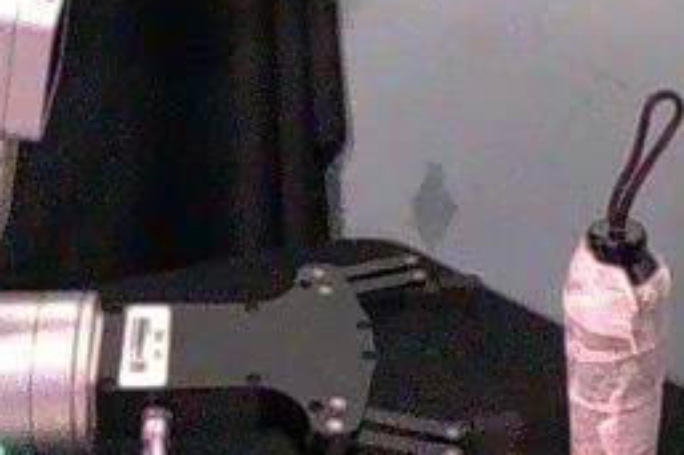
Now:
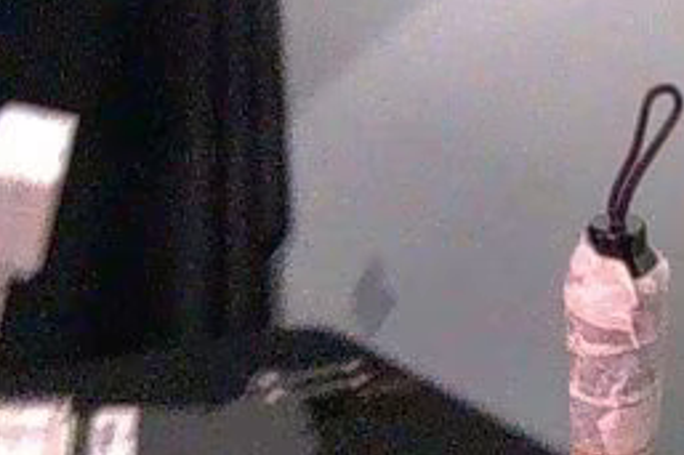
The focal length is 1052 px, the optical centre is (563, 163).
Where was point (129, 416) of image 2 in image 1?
[160, 311]
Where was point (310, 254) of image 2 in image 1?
[367, 164]
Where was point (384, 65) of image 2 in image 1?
out of view
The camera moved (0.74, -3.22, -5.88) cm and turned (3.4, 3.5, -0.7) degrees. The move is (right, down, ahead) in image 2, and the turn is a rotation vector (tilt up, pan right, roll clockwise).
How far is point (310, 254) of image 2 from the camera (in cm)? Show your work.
Same point in image 1: (367, 164)
Lens distortion: small
With the camera's turn undone = (367, 164) rotated by (-3.4, -3.5, 0.7) degrees = (299, 224)
Parallax in y = 224 - 254 = -30 px
Pixels from centre = 224 - 163 = 61 px
Depth = (focal length · move down - pixels from centre · move ahead) / parallax = (1052 · (-3.22) - 61 · (-5.88)) / (-30) = (-3387.44 - (-358.68)) / (-30) = -3028.76 / (-30) = 101.0 cm
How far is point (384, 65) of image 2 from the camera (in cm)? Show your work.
Same point in image 1: out of view, so can't triangulate
Depth by eye ≈ 88.0 cm
